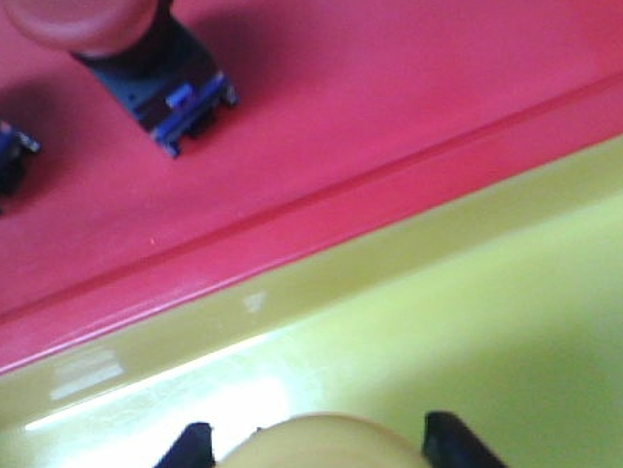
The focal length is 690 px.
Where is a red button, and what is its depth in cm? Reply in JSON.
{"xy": [80, 7], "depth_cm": 16.3}
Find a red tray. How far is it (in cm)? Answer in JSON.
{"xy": [400, 87], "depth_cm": 23.3}
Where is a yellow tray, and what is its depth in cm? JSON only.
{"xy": [575, 307], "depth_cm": 21.5}
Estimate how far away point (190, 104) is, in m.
0.213
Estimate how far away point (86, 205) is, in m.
0.236
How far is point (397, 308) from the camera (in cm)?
22.0
